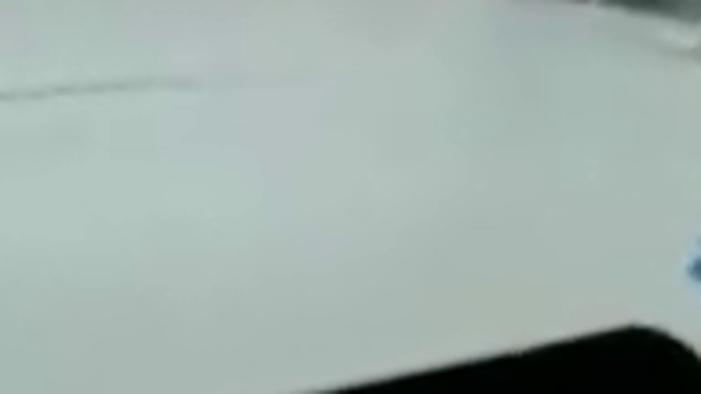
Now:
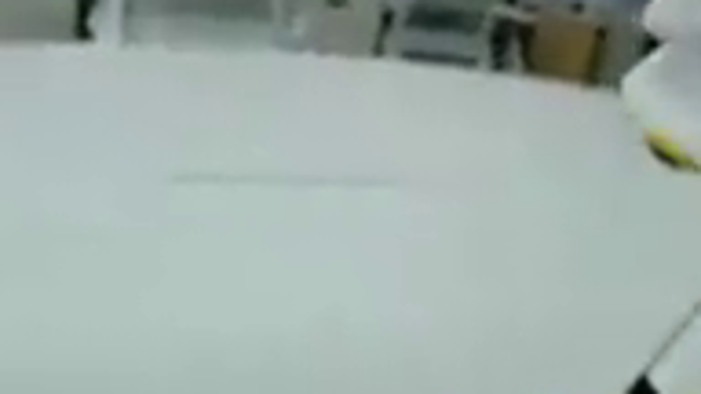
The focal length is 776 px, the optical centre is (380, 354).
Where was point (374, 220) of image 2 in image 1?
[141, 125]
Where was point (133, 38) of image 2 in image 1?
out of view
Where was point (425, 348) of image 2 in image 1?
[137, 263]
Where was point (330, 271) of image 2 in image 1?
[64, 186]
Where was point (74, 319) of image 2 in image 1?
out of view
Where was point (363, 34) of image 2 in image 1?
out of view
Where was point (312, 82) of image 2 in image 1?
out of view
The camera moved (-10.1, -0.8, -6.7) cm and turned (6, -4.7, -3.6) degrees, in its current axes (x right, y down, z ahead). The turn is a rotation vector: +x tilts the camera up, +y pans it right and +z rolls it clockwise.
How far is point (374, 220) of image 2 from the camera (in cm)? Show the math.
Match in image 1: (141, 125)
Lens distortion: too large to triangulate
Depth ≈ 55.3 cm
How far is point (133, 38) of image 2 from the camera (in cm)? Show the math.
Match in image 1: out of view, so can't triangulate
Depth ≈ 182.1 cm
